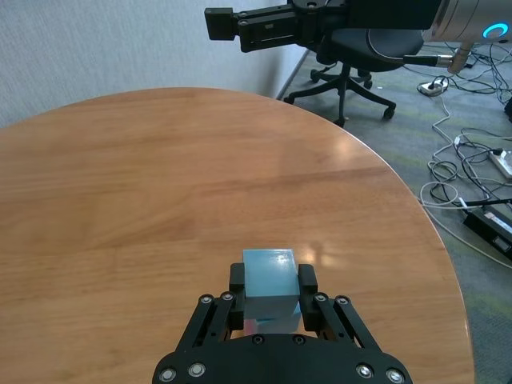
Grasp planning: width of the light blue block near 270,271?

29 millimeters

Give me the depth of the light blue block near 270,271.

178 millimeters

What would a ruler say the light blue block near 270,271 is, lengthwise?

40 millimeters

